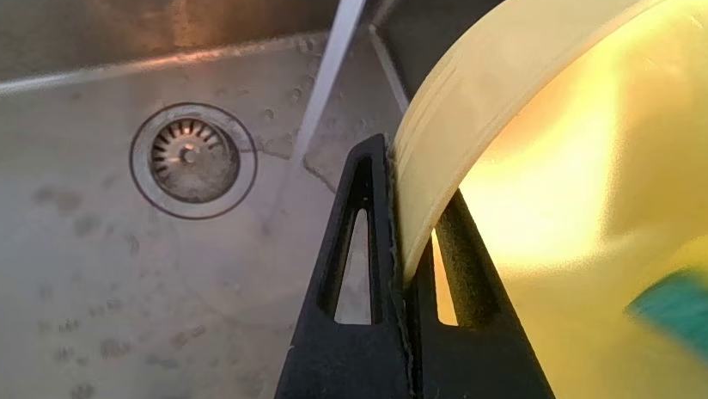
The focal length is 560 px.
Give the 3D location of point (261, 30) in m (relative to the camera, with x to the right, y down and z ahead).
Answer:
(-0.096, -0.178, 0.584)

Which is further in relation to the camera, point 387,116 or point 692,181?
point 387,116

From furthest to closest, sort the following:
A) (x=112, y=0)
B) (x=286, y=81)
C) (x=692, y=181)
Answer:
(x=286, y=81), (x=112, y=0), (x=692, y=181)

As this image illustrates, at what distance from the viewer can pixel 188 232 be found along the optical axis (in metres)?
0.52

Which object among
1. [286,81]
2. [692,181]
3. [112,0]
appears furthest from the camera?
[286,81]

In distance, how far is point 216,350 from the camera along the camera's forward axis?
49.2cm

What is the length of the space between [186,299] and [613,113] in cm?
42.5

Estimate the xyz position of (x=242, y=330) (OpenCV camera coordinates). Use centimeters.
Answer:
(-9.9, 11.6, 50.5)

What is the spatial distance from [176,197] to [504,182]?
423mm

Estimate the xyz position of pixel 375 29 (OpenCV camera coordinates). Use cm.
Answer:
(2.4, -19.0, 62.6)

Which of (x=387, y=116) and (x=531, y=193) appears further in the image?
(x=387, y=116)

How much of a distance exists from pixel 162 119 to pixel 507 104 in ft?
1.69

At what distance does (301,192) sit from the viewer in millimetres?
567

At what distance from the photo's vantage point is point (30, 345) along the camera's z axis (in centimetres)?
45.3

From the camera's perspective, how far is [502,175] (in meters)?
0.16

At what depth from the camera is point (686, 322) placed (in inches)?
5.97

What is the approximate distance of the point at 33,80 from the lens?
51.6 cm

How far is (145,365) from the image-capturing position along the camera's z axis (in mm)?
472

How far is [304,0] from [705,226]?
1.558 feet

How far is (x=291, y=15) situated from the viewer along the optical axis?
0.58 metres

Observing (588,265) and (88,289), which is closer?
(588,265)

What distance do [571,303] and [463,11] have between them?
39.6cm

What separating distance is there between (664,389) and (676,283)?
29 mm
